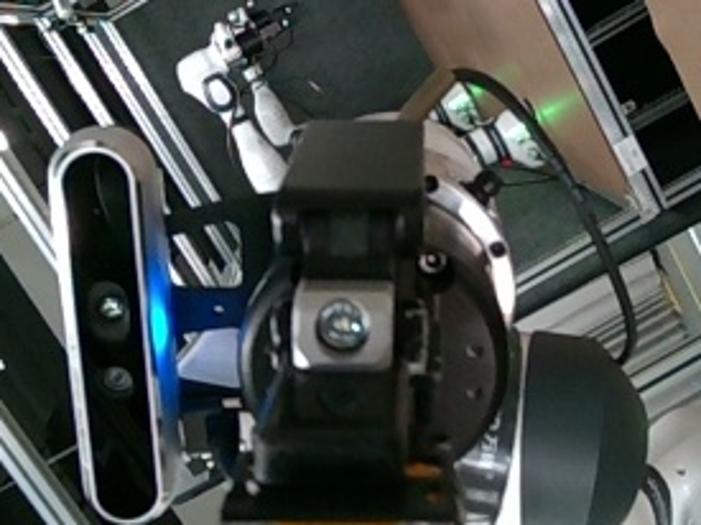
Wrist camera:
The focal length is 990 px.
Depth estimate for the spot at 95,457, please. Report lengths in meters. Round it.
around 0.32 m
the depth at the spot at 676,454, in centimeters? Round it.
around 89 cm
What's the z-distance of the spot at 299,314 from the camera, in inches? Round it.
around 7 in
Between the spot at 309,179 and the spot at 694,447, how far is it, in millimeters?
around 774 mm
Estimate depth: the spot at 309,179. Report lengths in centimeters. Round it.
around 20 cm
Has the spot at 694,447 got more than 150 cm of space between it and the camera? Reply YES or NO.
NO
